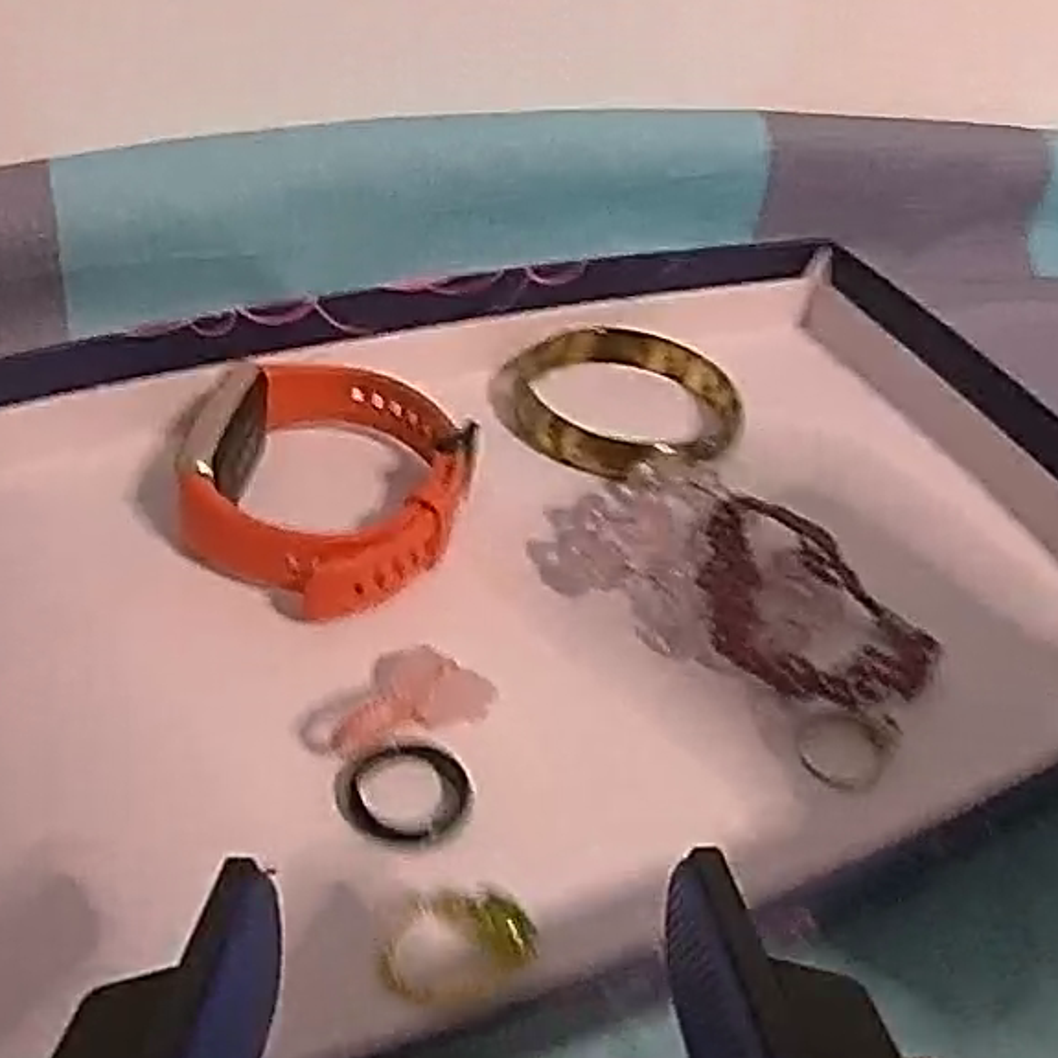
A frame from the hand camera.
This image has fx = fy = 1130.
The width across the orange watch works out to 61 mm.
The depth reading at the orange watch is 223 mm.
